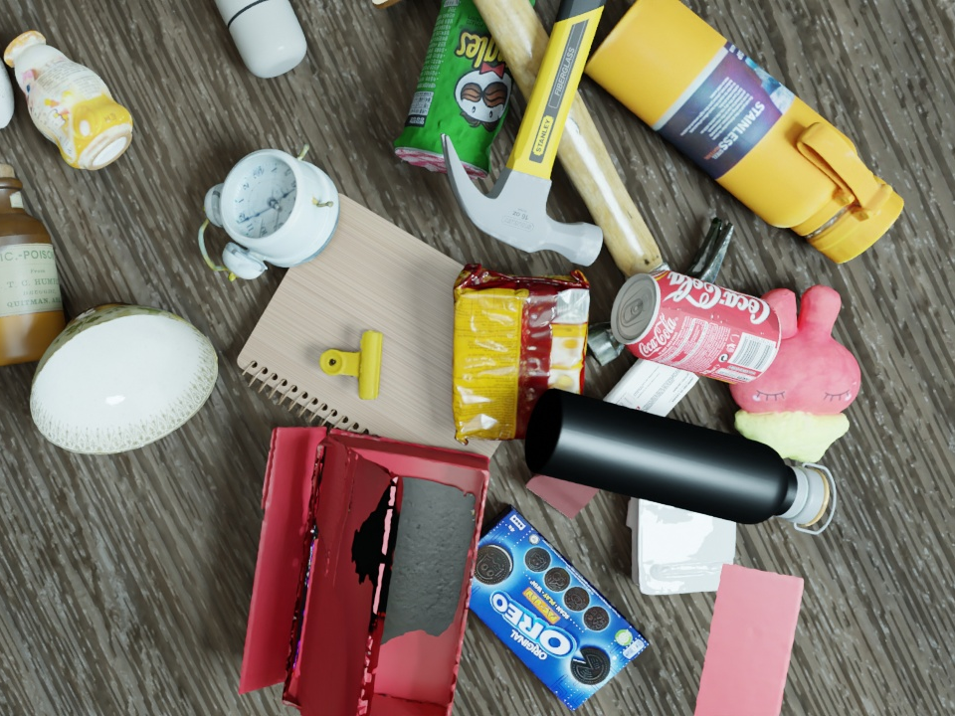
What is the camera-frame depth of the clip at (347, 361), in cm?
70.2
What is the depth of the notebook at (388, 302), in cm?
71.7
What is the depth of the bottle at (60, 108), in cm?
70.8
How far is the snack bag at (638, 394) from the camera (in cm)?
70.0
